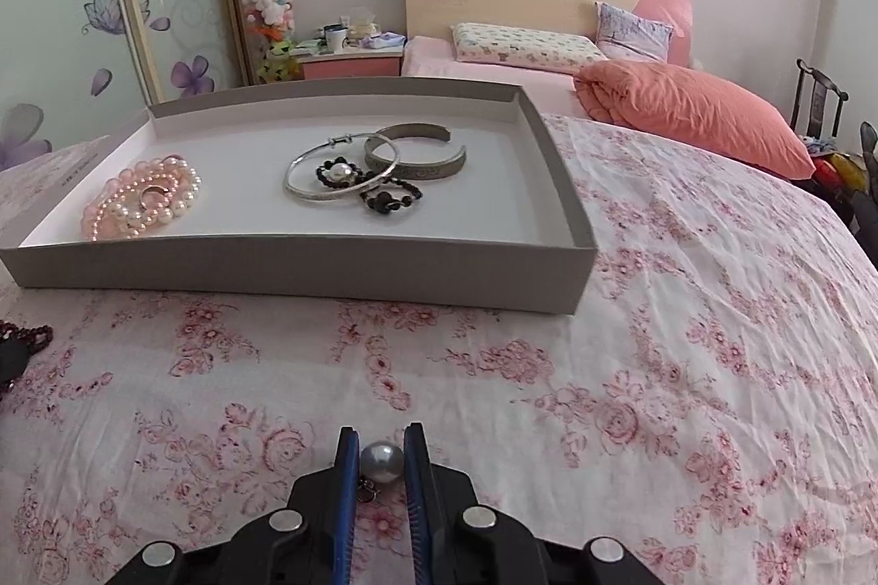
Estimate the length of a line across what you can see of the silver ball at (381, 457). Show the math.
Actual size ≈ 1.3 cm
Endpoints: (381, 441), (381, 484)
Size in pixels = 484 - 441 = 43 px
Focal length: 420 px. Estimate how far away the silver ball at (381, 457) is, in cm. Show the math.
Depth = focal length · actual size / size in pixels = 420 · 1.3 / 43 = 12.7 cm
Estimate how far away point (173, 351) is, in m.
0.16
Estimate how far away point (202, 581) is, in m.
0.06
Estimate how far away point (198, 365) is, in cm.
15.4
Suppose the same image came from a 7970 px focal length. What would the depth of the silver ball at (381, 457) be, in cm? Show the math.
Depth = focal length · actual size / size in pixels = 7970 · 1.3 / 43 = 241.0 cm
